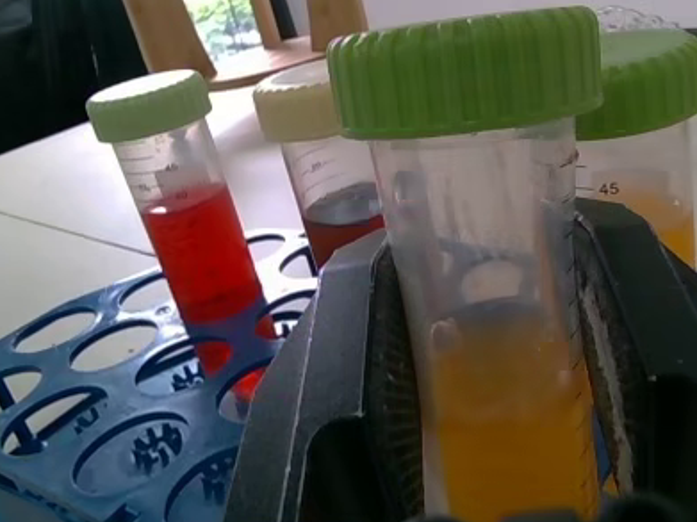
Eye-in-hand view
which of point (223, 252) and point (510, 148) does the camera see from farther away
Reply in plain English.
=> Point (223, 252) is further.
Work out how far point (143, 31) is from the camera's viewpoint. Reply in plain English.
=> It's about 64.1 cm away.
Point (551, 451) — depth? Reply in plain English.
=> It's about 9.8 cm away.
